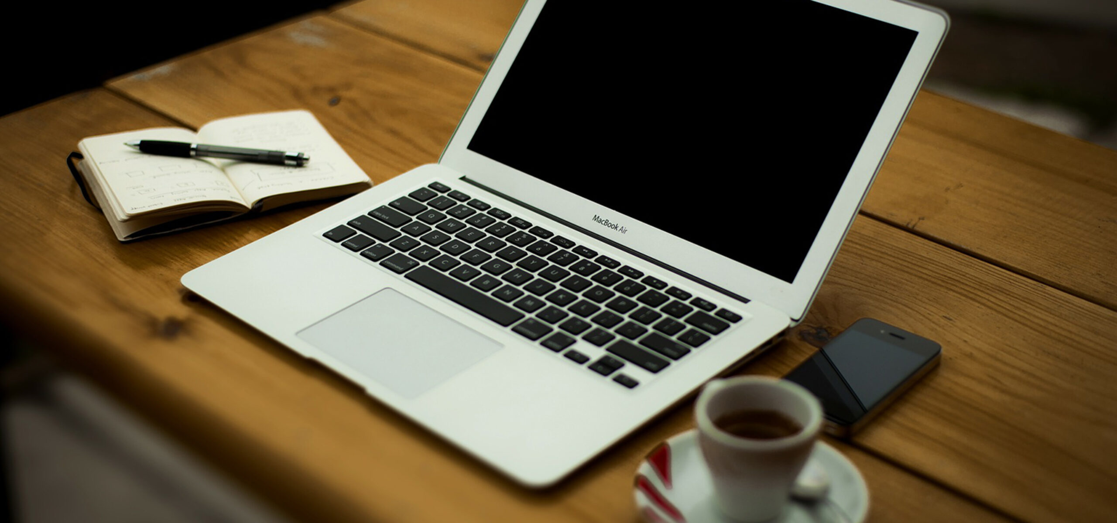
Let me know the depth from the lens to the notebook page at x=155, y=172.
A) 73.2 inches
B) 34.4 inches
B
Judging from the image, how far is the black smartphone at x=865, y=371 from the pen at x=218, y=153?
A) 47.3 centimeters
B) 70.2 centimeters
A
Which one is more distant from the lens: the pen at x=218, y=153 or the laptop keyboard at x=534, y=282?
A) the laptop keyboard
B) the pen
B
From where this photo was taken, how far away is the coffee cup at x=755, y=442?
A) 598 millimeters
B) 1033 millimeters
A
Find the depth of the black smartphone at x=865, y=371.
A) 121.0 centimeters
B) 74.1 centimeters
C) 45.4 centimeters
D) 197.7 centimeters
B
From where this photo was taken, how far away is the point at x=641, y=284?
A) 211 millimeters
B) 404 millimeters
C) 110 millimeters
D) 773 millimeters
D
